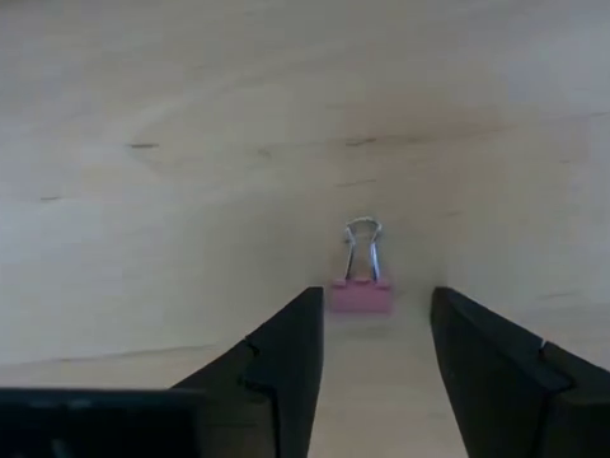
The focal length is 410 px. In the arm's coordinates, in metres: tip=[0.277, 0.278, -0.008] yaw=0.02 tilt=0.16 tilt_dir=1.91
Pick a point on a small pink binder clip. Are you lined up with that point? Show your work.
Small pink binder clip: at (361, 291)
Where the gripper would land: (367, 304)
Error right in the picture ≈ -0.001 m
Error up in the picture ≈ 0.004 m
Picture right, in the arm's axes = (cos(yaw), sin(yaw)) = (cos(0.02), sin(0.02)) = (1.000, 0.020)
Picture up, in the arm's axes = (-sin(yaw), cos(yaw)) = (-0.020, 1.000)
Move = error right * picture right + error up * picture up = -0.001 * (1.000, 0.020) + 0.004 * (-0.020, 1.000) = (-0.001, 0.004) m
Target = tip + move = (0.277, 0.278) + (-0.001, 0.004) = (0.276, 0.282) m
Length of the move = sqrt((-0.001)^2 + 0.004^2) = 0.004 m
Lined up (within 0.02 m)? 0.004 < 0.02, so yes
